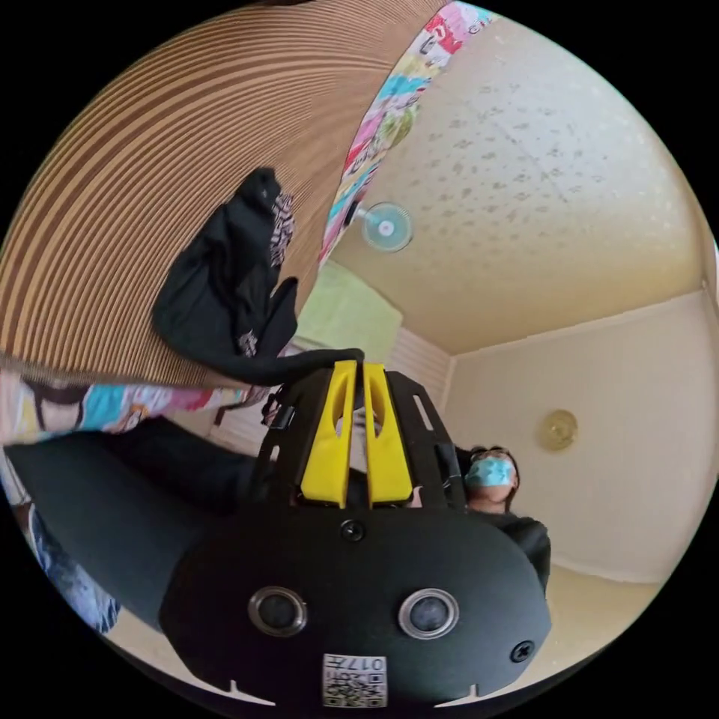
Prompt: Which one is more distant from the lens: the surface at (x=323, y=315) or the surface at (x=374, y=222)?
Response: the surface at (x=323, y=315)

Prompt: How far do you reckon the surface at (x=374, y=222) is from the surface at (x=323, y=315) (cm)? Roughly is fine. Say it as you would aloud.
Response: one hundred fifty-four centimetres

